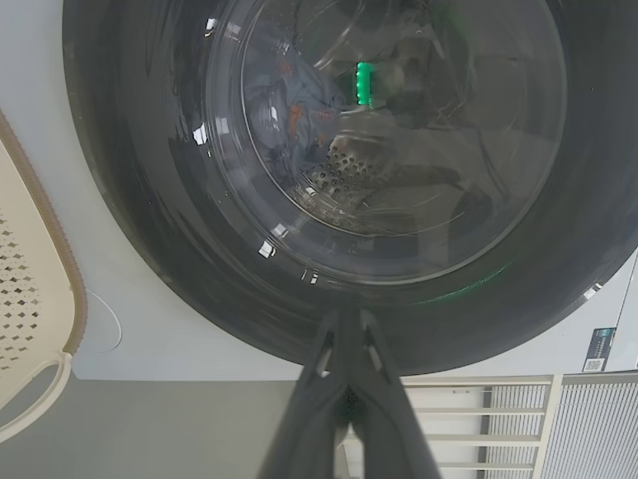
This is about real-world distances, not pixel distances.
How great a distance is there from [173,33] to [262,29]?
70mm

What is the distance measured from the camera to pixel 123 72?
13.18 inches

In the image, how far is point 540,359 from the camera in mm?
439

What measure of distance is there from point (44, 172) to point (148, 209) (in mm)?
128

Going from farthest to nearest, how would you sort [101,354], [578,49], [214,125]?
[101,354] > [214,125] > [578,49]

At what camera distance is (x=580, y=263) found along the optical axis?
330 mm

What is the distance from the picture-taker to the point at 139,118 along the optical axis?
1.137 feet

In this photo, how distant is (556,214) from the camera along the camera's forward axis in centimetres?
33.1

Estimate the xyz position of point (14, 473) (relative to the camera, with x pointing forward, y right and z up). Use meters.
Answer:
(0.484, -0.367, -0.282)

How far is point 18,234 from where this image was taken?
41.5cm

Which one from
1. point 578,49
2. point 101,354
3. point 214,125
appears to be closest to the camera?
point 578,49

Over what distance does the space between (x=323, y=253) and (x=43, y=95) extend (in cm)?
28.6

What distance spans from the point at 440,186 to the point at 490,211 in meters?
0.052

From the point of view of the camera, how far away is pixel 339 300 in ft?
1.335

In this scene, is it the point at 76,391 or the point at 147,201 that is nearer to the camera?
the point at 147,201

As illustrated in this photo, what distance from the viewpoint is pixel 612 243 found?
313 millimetres

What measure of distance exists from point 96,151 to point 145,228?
73 millimetres

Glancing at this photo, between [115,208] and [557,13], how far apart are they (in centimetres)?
38.5

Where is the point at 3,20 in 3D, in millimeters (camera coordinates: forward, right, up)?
(362, -259, 180)

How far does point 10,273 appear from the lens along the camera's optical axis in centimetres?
42.9

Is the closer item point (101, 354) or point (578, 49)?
point (578, 49)

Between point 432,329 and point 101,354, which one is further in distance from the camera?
point 101,354

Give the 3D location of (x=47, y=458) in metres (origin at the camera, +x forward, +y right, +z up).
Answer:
(0.525, -0.354, -0.286)
